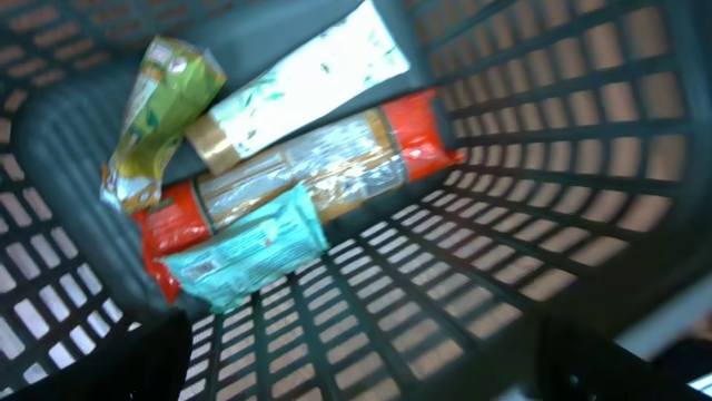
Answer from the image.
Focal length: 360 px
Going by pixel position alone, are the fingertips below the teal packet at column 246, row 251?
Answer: yes
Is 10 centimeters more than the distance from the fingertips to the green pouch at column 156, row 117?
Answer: no
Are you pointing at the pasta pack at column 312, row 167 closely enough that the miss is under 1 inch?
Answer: no
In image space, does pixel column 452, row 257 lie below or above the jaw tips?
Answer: above
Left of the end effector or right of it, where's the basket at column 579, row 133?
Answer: right
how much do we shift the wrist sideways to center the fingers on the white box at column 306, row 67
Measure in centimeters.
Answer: 4.4 left
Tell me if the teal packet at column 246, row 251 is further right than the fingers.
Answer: no
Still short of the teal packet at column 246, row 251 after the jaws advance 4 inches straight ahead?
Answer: yes
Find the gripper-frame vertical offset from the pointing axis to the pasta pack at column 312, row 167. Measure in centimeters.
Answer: 4.4 down
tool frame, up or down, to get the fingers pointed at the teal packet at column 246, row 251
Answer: down
